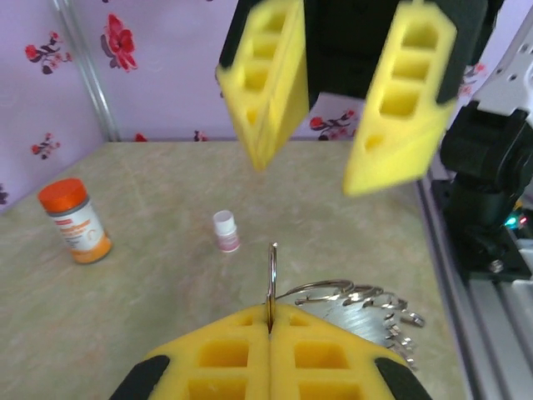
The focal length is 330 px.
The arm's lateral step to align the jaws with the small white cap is 0.059 m to the left.
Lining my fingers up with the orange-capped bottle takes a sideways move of 0.249 m to the left.
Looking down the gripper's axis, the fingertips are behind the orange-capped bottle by 0.268 m.
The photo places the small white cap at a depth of 0.413 m.
